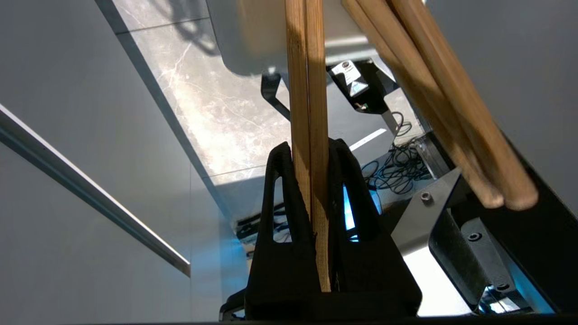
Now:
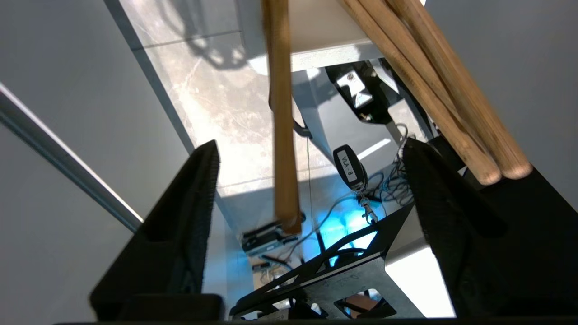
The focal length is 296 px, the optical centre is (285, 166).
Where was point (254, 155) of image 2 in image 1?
[247, 143]
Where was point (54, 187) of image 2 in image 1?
[31, 184]
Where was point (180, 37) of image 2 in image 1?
[168, 20]
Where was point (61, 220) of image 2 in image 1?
[40, 219]
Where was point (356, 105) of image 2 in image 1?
[352, 94]
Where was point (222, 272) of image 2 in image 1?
[215, 260]
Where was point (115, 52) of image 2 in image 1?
[97, 37]
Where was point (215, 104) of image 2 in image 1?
[206, 91]
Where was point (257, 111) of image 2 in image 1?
[250, 99]
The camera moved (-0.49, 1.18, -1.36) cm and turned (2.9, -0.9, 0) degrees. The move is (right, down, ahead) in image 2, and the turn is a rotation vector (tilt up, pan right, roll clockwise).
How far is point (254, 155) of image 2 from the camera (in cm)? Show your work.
Match in image 1: (247, 143)
Lens distortion: small
With the camera's turn undone = (247, 143) rotated by (-2.9, 0.9, 0) degrees = (252, 158)
Disparity in y = 158 − 155 = 3 px, too small to triangulate
Estimated depth ≈ 104.4 cm
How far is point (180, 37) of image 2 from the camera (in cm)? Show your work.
Match in image 1: (168, 20)
Lens distortion: small
With the camera's turn undone = (168, 20) rotated by (-2.9, 0.9, 0) degrees = (176, 39)
Disparity in x = 176 − 180 = -4 px, too small to triangulate
Estimated depth ≈ 70.0 cm
